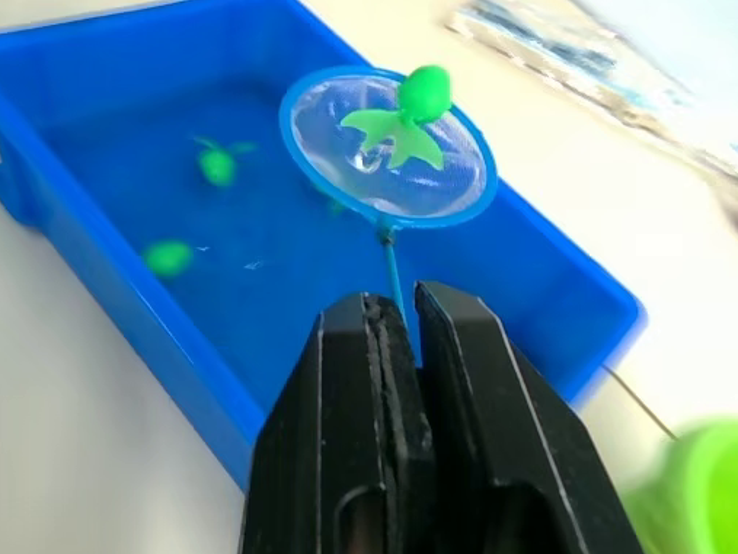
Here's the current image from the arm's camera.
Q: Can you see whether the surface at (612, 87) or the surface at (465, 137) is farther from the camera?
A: The surface at (612, 87).
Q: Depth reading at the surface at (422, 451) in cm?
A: 6.2 cm.
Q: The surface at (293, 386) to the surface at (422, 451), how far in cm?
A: 1.7 cm.
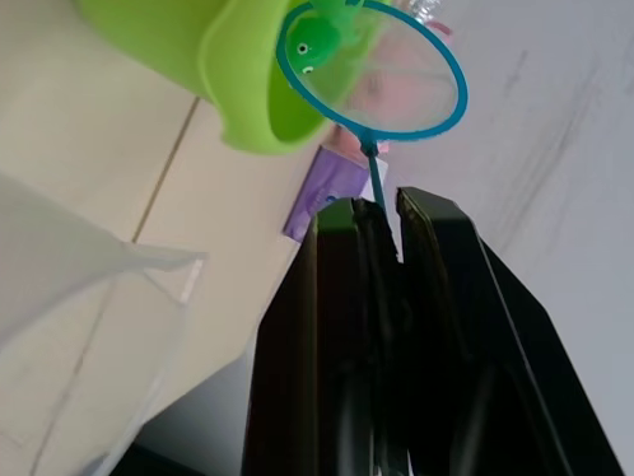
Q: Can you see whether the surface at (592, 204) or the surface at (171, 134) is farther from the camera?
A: The surface at (592, 204).
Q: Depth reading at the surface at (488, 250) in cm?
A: 7.0 cm.
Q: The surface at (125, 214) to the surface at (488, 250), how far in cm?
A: 25.3 cm.
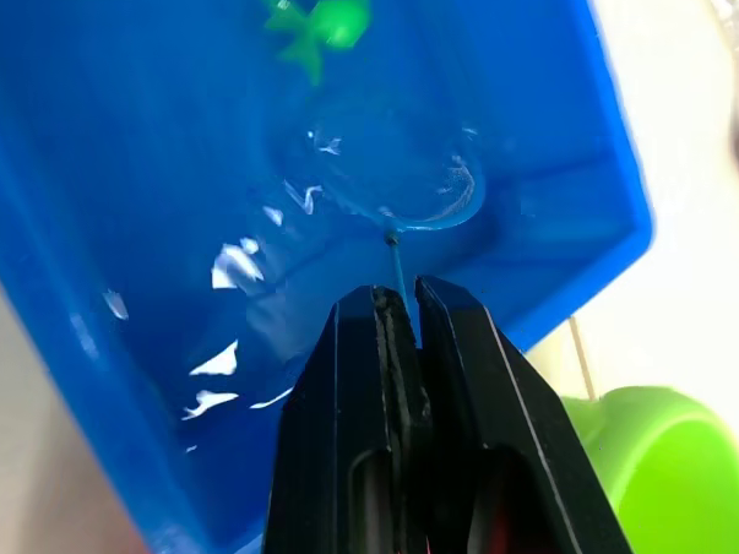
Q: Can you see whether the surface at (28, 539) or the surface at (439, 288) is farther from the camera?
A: The surface at (28, 539).
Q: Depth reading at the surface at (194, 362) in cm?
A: 14.7 cm.
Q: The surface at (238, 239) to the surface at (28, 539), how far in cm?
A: 10.4 cm.
